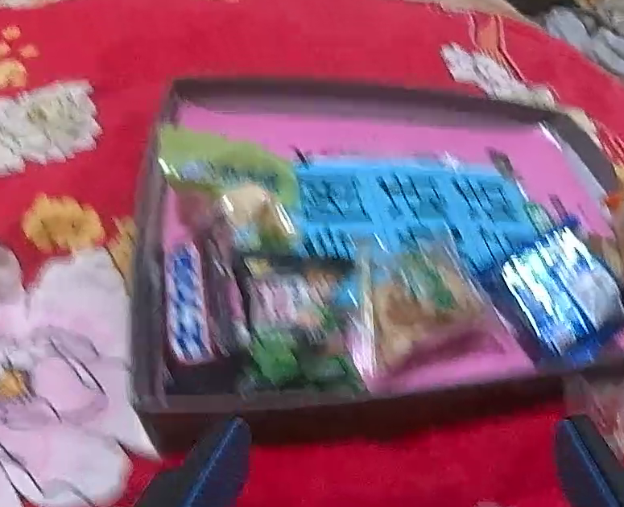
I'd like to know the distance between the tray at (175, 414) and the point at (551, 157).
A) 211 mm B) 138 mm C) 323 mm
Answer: C) 323 mm
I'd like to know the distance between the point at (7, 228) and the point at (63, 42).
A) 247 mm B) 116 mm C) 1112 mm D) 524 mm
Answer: A) 247 mm
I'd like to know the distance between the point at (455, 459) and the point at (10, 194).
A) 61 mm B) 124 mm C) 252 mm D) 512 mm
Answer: C) 252 mm
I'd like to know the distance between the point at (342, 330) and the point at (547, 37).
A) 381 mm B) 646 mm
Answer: B) 646 mm
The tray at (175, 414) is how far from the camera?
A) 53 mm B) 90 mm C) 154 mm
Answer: C) 154 mm
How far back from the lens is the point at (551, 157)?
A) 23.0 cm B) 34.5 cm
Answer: B) 34.5 cm
